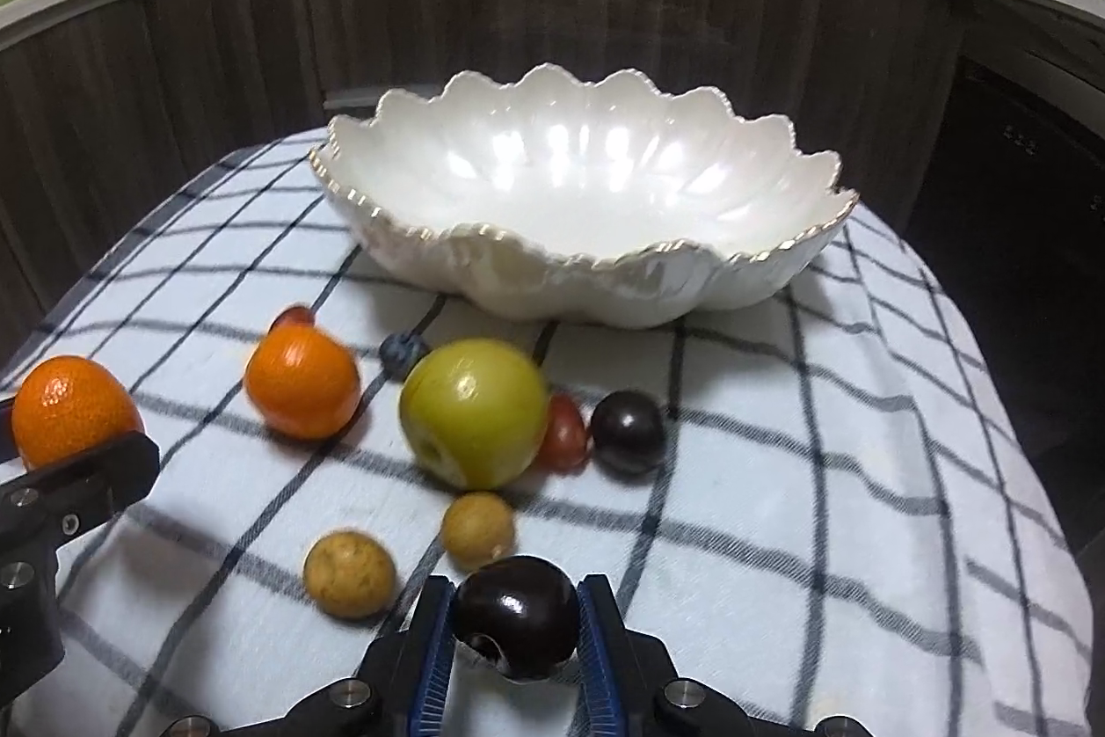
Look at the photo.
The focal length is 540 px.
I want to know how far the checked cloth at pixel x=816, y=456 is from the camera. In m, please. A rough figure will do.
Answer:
About 0.18 m from the camera.
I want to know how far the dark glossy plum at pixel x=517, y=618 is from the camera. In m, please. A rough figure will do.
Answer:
About 0.10 m from the camera.
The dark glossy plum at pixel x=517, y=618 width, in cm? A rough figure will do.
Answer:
I'd say 3 cm.
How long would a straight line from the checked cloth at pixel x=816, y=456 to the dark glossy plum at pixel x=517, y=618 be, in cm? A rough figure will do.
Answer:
It comes to 15 cm.
